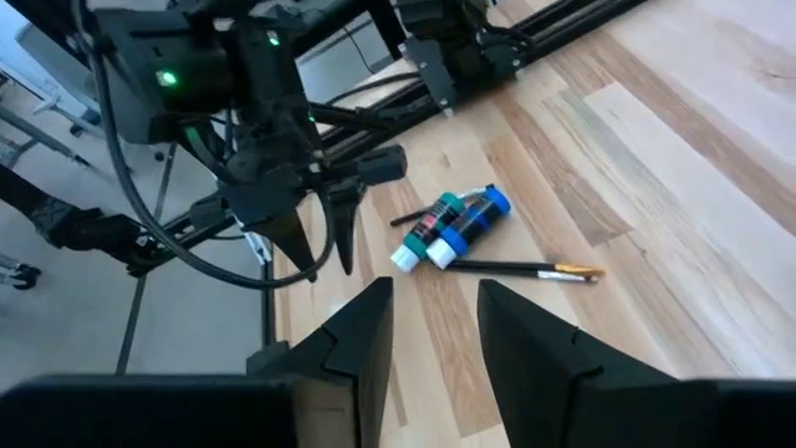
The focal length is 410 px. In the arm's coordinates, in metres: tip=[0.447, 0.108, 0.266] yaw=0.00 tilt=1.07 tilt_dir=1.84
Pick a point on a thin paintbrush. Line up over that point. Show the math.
Thin paintbrush: at (522, 269)
Going straight down, the gripper lands at: (568, 447)
Gap right in the image ≈ -0.005 m
Gap up in the image ≈ 0.155 m
Image right, in the arm's axes = (cos(yaw), sin(yaw)) = (cos(0.00), sin(0.00)) = (1.000, 0.000)
Image up, in the arm's axes = (-sin(yaw), cos(yaw)) = (0.000, 1.000)
Move = gap right * image right + gap up * image up = -0.005 * (1.000, 0.000) + 0.155 * (0.000, 1.000) = (-0.005, 0.155) m
New position = tip + move = (0.447, 0.108) + (-0.005, 0.155) = (0.442, 0.263) m
Length of the move = sqrt((-0.005)^2 + 0.155^2) = 0.155 m
Lined up already (within 0.02 m)? 0.155 >= 0.02, so no
